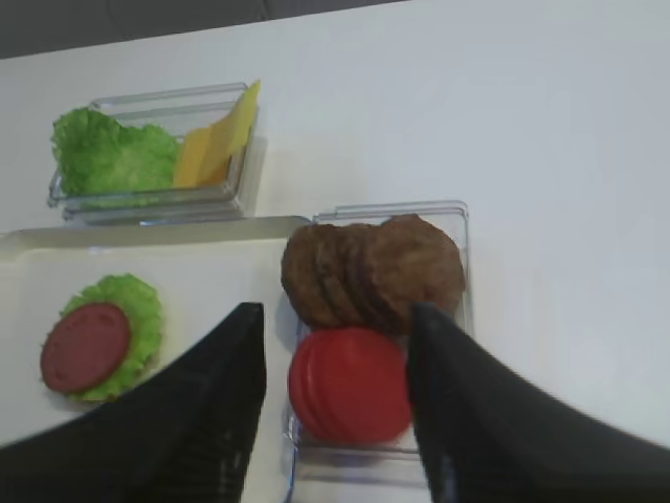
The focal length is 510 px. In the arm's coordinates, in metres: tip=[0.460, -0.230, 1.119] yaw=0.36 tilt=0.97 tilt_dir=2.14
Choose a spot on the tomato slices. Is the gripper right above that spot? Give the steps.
Tomato slices: pixel (352, 384)
Going straight down, the gripper lands at: (457, 486)
Offset right in the image ~ -0.060 m
Offset up in the image ~ 0.060 m
Image right, in the arm's axes = (cos(yaw), sin(yaw)) = (cos(0.36), sin(0.36)) = (0.936, 0.352)
Image up, in the arm's axes = (-sin(yaw), cos(yaw)) = (-0.352, 0.936)
Move = offset right * image right + offset up * image up = -0.060 * (0.936, 0.352) + 0.060 * (-0.352, 0.936) = (-0.077, 0.035) m
Target = tip + move = (0.460, -0.230) + (-0.077, 0.035) = (0.383, -0.195) m
Length of the move = sqrt((-0.077)**2 + 0.035**2) = 0.085 m
Lined up (within 0.02 m)? 0.085 >= 0.02, so no
